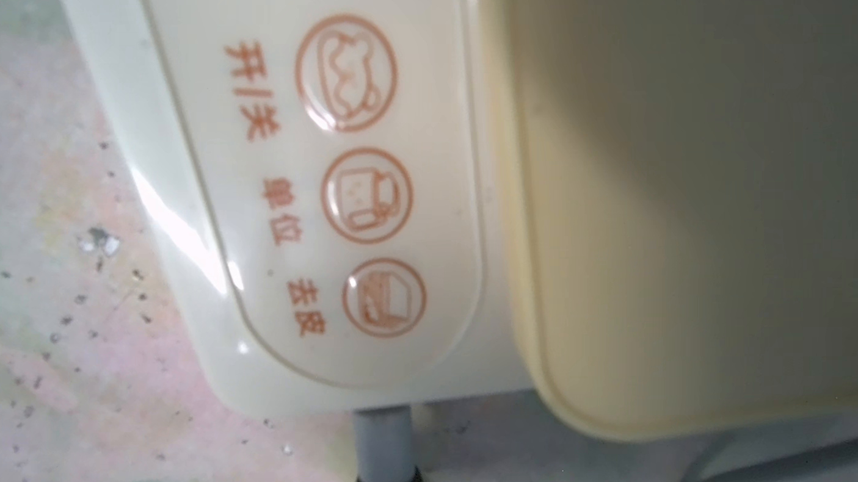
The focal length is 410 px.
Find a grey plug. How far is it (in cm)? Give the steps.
Location: (380, 438)
Edges: (356, 461), (414, 455)
Apparent size = sqrt((414 - 356)^2 + (461 - 455)^2) = 58 px
Actual size ≈ 1.2 cm
Distance from the camera = focal length * actual size / apparent size = 410 * 1.2 / 58 = 8.5 cm
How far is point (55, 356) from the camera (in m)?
0.092
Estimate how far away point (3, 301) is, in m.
0.087
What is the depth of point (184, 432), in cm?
9.9
